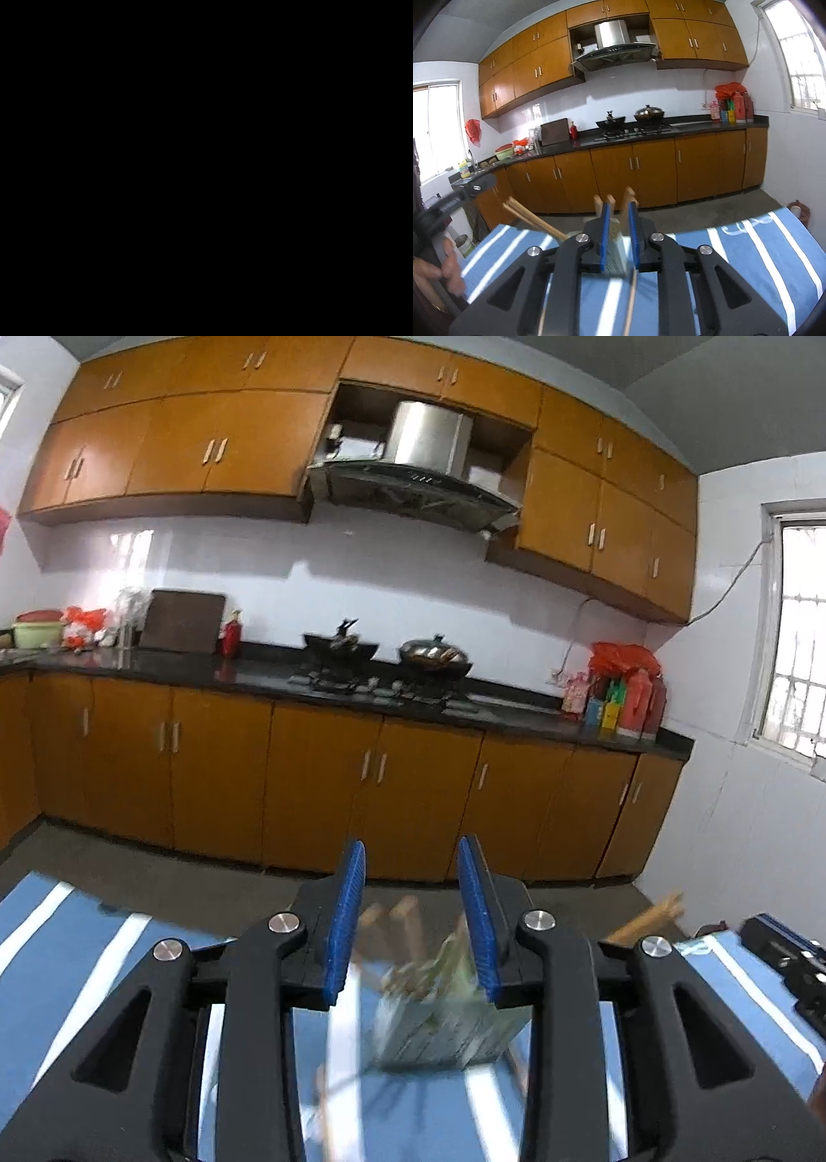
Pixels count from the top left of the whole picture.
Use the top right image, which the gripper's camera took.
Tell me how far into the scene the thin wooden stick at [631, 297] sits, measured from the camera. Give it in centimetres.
It's about 25.0 cm away.
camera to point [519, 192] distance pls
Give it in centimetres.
Point [519, 192] sits about 164.7 cm away.
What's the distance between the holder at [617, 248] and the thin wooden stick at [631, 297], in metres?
That's roughly 0.128 m.
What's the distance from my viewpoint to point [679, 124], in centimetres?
Around 171.7 cm.
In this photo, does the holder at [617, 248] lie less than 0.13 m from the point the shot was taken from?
No
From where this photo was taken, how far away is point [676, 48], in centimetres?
I'd say 116.5 cm.
